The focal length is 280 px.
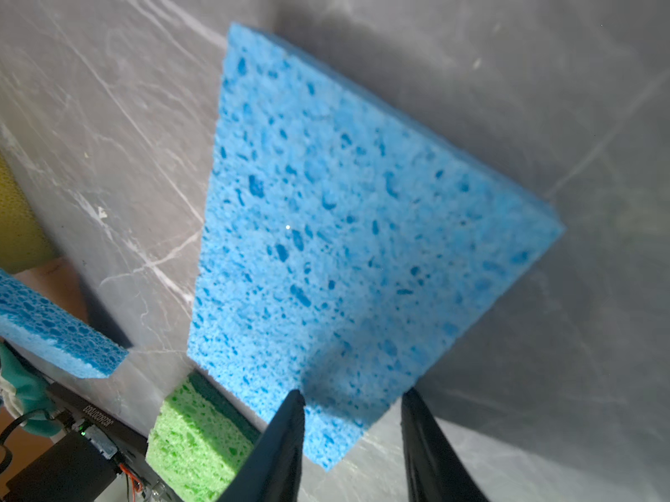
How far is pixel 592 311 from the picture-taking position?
61 mm

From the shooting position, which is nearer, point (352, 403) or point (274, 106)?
point (274, 106)

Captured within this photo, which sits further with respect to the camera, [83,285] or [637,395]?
[83,285]

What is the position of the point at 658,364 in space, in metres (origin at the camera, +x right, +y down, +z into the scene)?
(0.072, 0.024, 0.059)

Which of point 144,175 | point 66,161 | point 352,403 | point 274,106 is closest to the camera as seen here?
point 274,106

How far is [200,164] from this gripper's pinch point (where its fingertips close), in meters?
0.092

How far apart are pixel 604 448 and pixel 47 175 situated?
0.819ft

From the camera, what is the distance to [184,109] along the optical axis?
93 mm

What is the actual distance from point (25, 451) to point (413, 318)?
2.457 ft

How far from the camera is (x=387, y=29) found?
0.058 meters

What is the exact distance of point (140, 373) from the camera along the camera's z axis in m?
0.208

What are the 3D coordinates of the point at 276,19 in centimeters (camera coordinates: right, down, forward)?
(-1.4, -5.3, 6.8)

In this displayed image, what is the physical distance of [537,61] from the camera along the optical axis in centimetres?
4.9

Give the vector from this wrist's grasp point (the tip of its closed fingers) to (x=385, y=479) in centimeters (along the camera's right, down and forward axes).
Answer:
(1.7, 4.5, 2.8)

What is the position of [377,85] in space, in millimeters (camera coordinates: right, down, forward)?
(10, -36, 64)

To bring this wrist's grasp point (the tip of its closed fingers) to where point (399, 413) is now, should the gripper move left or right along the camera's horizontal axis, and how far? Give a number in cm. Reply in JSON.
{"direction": "right", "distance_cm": 1.9}

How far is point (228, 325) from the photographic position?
0.341 ft

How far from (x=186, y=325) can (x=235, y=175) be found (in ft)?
0.346

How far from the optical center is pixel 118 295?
0.567 feet

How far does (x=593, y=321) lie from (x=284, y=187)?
78 millimetres

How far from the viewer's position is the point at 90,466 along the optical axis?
282mm

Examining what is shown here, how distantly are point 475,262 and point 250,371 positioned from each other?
9.1cm

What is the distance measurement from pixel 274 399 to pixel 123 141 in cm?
11.0

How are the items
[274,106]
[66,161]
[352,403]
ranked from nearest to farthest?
[274,106] → [352,403] → [66,161]

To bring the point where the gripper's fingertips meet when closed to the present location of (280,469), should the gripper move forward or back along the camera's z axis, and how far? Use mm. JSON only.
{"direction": "back", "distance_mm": 26}

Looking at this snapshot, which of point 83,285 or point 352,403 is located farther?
point 83,285

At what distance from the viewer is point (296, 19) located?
0.217 feet
